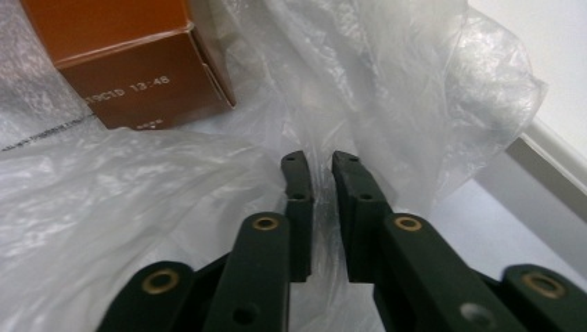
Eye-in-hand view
Q: Point (350, 228) — depth?
[A] 78 mm
[B] 39 mm
A: A
Q: What distance separates point (432, 238) from the camera?
[A] 235 mm
[B] 124 mm
[C] 65 mm
A: C
Q: closest to cam between point (148, 277) and point (573, 192)?
[A] point (573, 192)
[B] point (148, 277)
A: B
Q: Point (515, 256) is less than 200 mm from camera, true?
[A] No
[B] Yes
A: B
